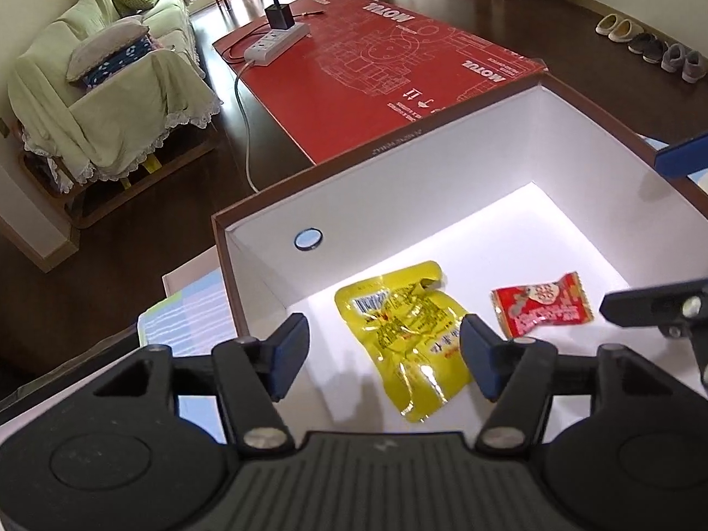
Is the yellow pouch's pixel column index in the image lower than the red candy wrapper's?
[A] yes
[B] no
[A] yes
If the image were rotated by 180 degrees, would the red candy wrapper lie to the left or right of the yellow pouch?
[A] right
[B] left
[B] left
